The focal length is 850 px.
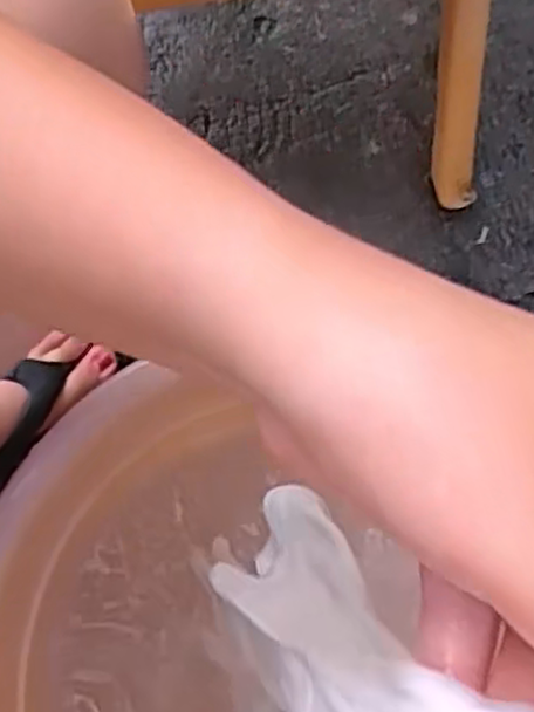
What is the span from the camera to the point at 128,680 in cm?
59.0

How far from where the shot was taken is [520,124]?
2.373 ft

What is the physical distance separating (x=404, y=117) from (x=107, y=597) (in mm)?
456

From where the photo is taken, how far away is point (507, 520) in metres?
0.15

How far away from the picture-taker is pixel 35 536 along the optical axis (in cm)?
51.9

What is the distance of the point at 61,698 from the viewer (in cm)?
58.0

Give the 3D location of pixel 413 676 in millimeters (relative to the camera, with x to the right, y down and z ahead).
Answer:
(29, 66, 198)

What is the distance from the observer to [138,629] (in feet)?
1.97

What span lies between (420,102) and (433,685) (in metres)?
0.61

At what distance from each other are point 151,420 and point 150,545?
0.12 m

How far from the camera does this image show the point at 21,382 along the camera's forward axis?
616 millimetres

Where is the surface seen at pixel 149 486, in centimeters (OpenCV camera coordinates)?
(-8.5, 9.0, 61.0)

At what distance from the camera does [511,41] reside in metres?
0.71

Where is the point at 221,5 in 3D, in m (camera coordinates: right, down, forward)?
(-0.040, -0.317, 0.738)

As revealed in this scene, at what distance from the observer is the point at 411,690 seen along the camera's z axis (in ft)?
0.65

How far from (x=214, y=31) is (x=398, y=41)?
6.43 inches
